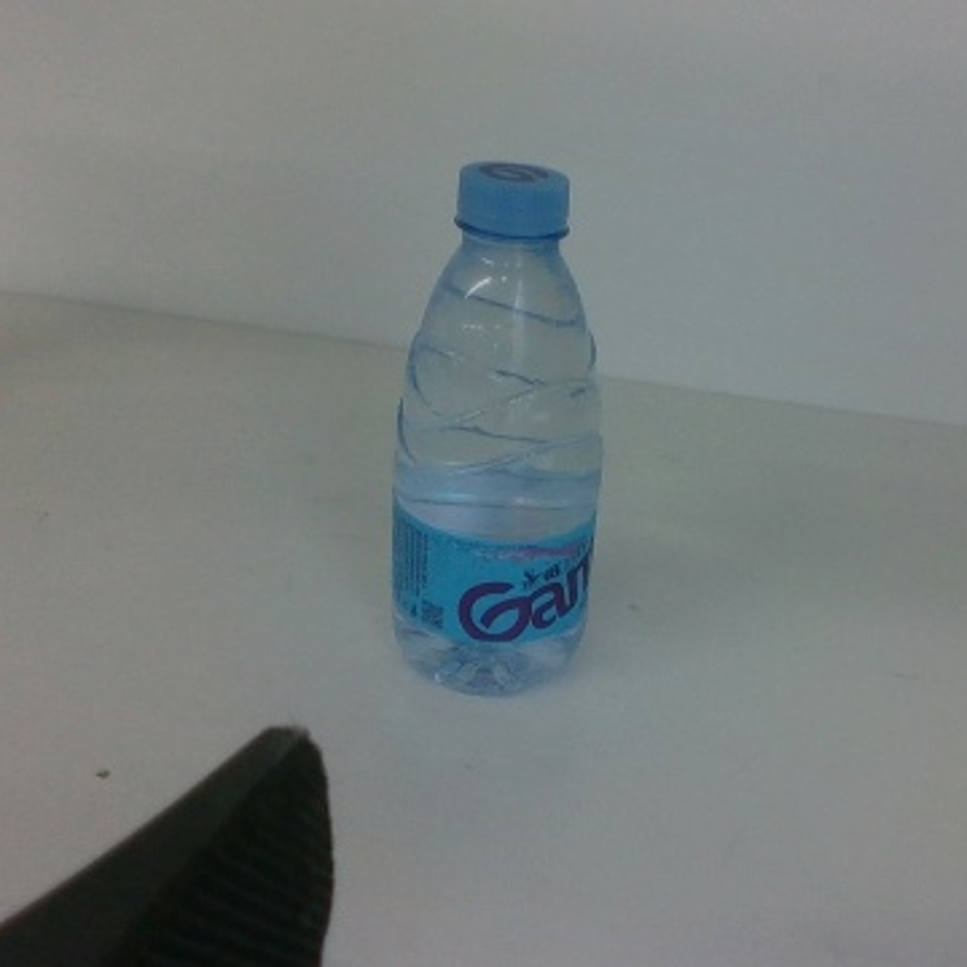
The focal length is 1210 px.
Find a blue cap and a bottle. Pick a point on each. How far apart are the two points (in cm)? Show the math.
Blue cap: at (511, 202), depth ≈ 34.4 cm
Bottle: at (498, 444), depth ≈ 36.3 cm
Difference across the image ≈ 6.8 cm
Depth difference = 36.3 - 34.4 = 1.9 cm
Distance = sqrt(difference across the image^2 + depth difference^2) = sqrt(6.8^2 + 1.9^2) = 7.1 cm
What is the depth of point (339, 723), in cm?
39.2
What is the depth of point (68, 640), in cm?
41.4
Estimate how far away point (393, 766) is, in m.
0.38
